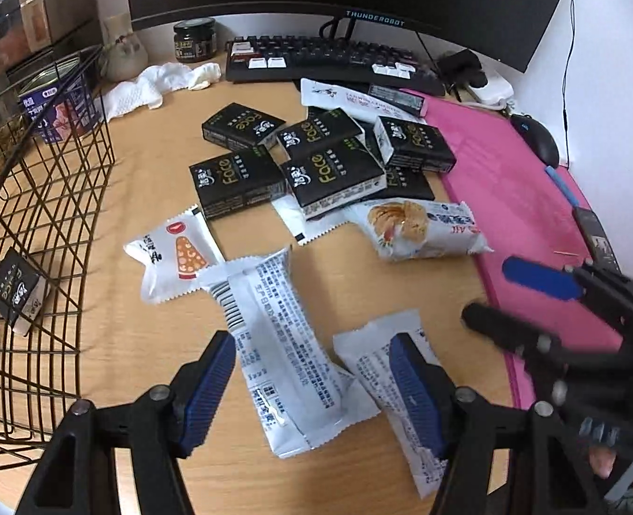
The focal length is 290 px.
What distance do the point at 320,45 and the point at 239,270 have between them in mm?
320

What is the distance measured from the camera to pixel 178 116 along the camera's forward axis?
234 millimetres

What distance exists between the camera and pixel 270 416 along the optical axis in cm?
12.2

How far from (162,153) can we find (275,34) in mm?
258

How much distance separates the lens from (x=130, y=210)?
0.581 ft

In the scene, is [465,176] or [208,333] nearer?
[208,333]

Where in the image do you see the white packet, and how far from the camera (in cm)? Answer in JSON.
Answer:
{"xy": [285, 363], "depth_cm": 12.9}

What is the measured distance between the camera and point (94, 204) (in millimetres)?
174

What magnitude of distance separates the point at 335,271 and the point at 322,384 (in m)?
0.07

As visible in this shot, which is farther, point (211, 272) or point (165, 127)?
point (165, 127)

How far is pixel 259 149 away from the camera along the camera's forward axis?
0.19 metres

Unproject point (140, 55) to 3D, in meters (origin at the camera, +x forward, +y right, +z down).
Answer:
(0.263, -0.235, -0.273)

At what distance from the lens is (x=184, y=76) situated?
0.27m

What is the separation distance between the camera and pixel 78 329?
0.13m

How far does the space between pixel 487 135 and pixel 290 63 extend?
26.4 cm

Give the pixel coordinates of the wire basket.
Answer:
(32, 203)

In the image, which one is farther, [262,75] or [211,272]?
[262,75]

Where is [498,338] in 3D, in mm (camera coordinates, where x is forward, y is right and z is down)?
(138, 105, 46)

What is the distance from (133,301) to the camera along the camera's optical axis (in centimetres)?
14.6
